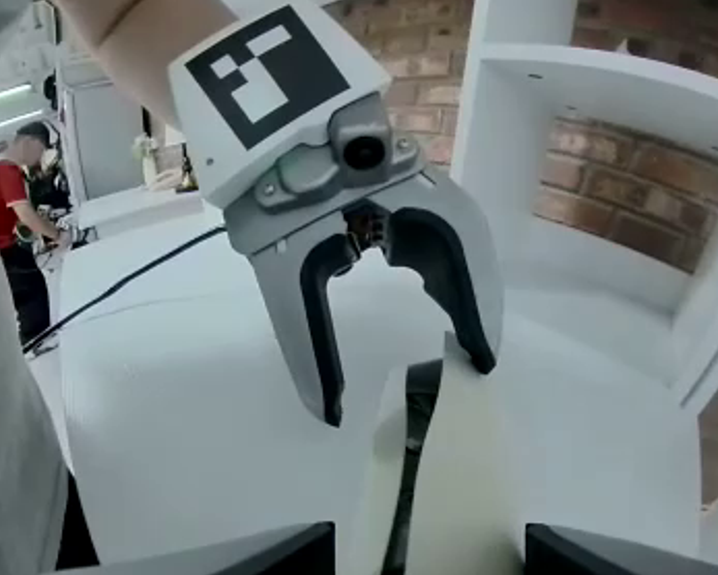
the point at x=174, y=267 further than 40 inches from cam No
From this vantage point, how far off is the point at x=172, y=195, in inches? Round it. Roughly 54 inches
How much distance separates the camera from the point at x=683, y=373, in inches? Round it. Roughly 7 inches
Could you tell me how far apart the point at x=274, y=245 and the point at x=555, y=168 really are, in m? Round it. Roughly 0.55 metres
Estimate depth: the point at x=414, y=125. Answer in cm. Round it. Roughly 69 centimetres
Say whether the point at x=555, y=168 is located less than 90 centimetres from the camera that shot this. Yes
